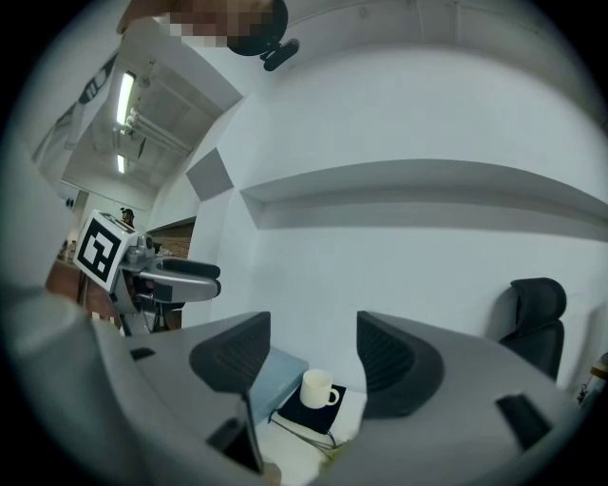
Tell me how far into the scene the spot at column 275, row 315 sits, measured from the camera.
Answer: About 0.584 m.
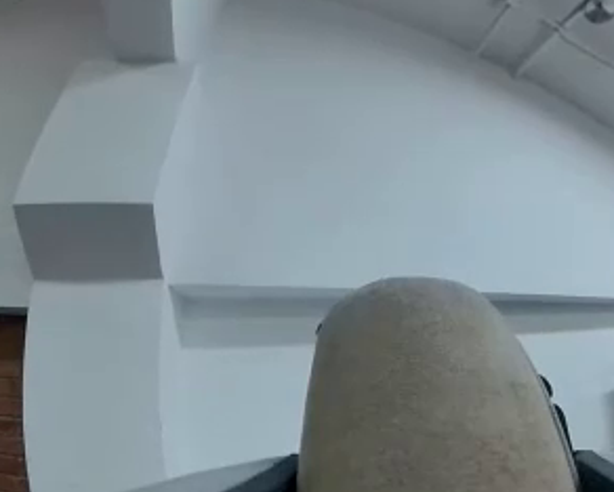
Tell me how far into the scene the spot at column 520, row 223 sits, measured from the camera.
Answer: About 1.247 m.
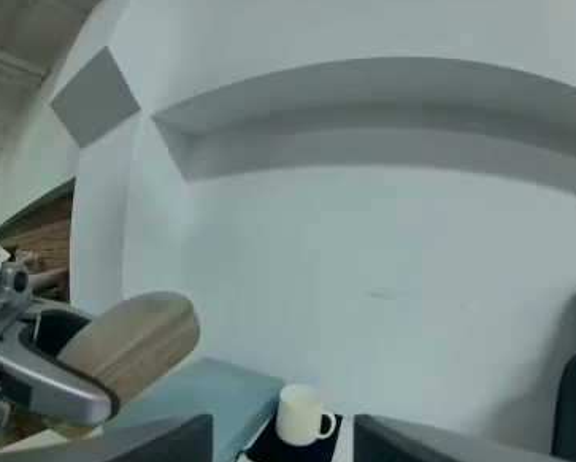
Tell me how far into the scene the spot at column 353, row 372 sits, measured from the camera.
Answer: About 0.476 m.
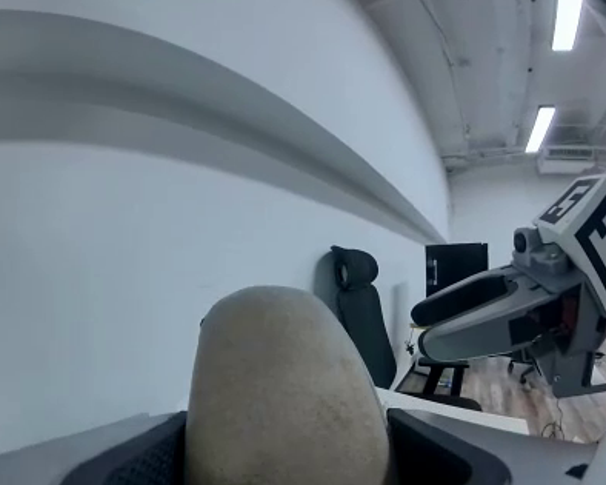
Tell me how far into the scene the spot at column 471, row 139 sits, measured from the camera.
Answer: About 3.469 m.
